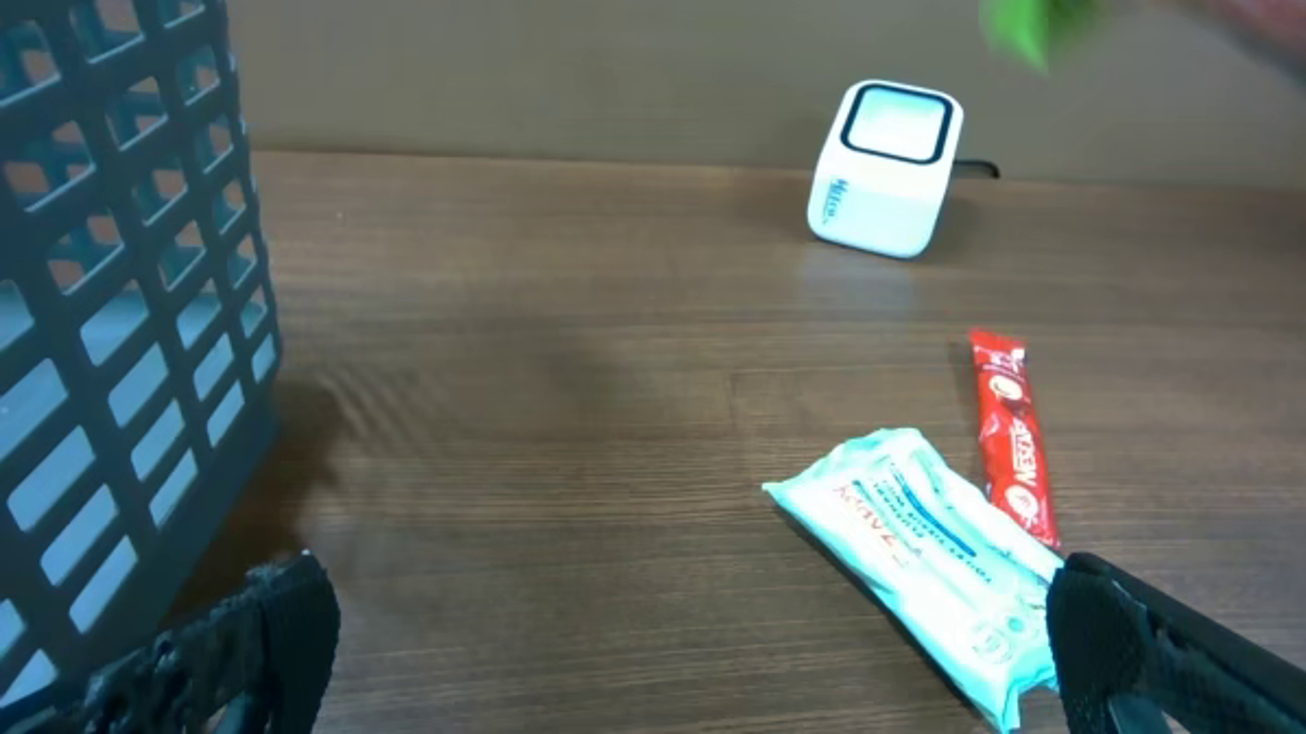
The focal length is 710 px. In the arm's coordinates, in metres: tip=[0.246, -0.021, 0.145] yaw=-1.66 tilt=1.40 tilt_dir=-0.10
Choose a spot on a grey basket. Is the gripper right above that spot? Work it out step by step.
Grey basket: at (138, 309)
Spot straight below the gripper: below the picture
Error right in the picture ≈ -0.167 m
Error up in the picture ≈ 0.120 m
Picture right, in the arm's axes = (cos(yaw), sin(yaw)) = (cos(-1.66), sin(-1.66)) = (-0.089, -0.996)
Picture up, in the arm's axes = (-sin(yaw), cos(yaw)) = (0.996, -0.089)
Move = error right × picture right + error up × picture up = -0.167 × (-0.089, -0.996) + 0.120 × (0.996, -0.089) = (0.134, 0.156) m
New position = tip + move = (0.246, -0.021) + (0.134, 0.156) = (0.380, 0.135) m
Distance to move = √(0.134² + 0.156²) = 0.206 m
Lined up (within 0.02 m)? 0.206 ≥ 0.02, so no
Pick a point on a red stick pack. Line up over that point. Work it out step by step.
Red stick pack: at (1012, 440)
Spot straight below the gripper: below the picture
Error right in the picture ≈ 0.166 m
Error up in the picture ≈ 0.198 m
Picture right, in the arm's axes = (cos(yaw), sin(yaw)) = (cos(-1.66), sin(-1.66)) = (-0.089, -0.996)
Picture up, in the arm's axes = (-sin(yaw), cos(yaw)) = (0.996, -0.089)
Move = error right × picture right + error up × picture up = 0.166 × (-0.089, -0.996) + 0.198 × (0.996, -0.089) = (0.182, -0.183) m
New position = tip + move = (0.246, -0.021) + (0.182, -0.183) = (0.428, -0.204) m
Distance to move = √(0.182² + (-0.183)²) = 0.258 m
Lined up already (within 0.02 m)? 0.258 ≥ 0.02, so no
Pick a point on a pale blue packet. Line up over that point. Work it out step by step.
Pale blue packet: at (957, 571)
Spot straight below the gripper: below the picture
Error right in the picture ≈ 0.109 m
Error up in the picture ≈ 0.108 m
Picture right, in the arm's axes = (cos(yaw), sin(yaw)) = (cos(-1.66), sin(-1.66)) = (-0.089, -0.996)
Picture up, in the arm's axes = (-sin(yaw), cos(yaw)) = (0.996, -0.089)
Move = error right × picture right + error up × picture up = 0.109 × (-0.089, -0.996) + 0.108 × (0.996, -0.089) = (0.098, -0.118) m
New position = tip + move = (0.246, -0.021) + (0.098, -0.118) = (0.344, -0.139) m
Distance to move = √(0.098² + (-0.118)²) = 0.153 m
Lined up already (within 0.02 m)? 0.153 ≥ 0.02, so no
